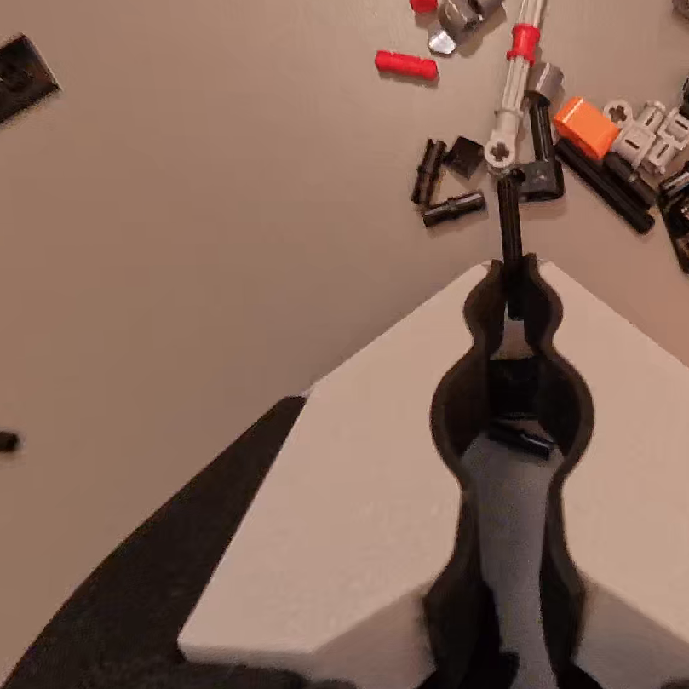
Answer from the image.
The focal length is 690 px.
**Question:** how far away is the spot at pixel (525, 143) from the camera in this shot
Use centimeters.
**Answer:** ~16.6 centimeters

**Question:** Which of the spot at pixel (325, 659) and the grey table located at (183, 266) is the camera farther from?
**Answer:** The grey table located at (183, 266)

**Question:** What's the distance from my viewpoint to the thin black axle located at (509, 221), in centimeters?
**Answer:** ~15.2 centimeters

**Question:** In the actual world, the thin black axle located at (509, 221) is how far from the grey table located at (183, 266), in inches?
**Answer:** ~3.3 inches

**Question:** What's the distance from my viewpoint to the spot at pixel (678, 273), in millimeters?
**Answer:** ~154 millimeters

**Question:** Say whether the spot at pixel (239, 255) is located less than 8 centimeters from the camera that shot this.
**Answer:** No

